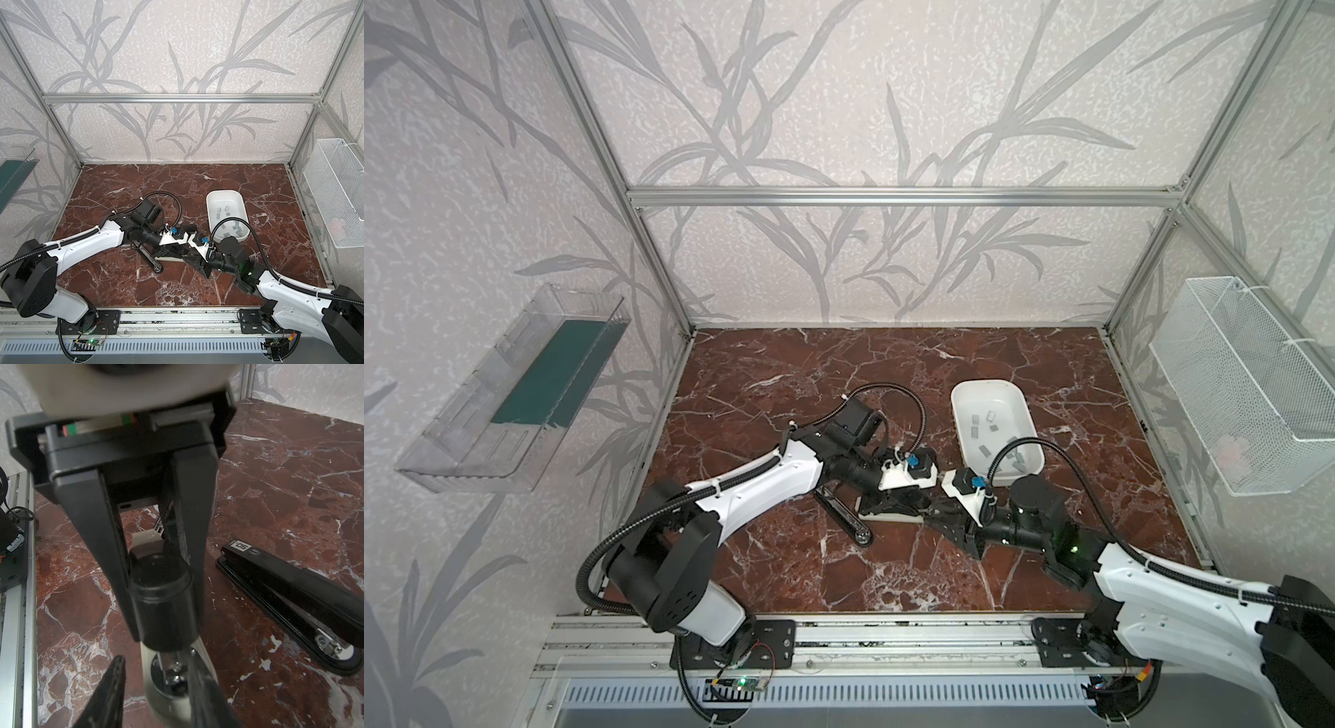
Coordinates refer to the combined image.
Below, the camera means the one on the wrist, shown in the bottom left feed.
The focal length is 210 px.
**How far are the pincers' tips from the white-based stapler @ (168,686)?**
1.1 cm, roughly.

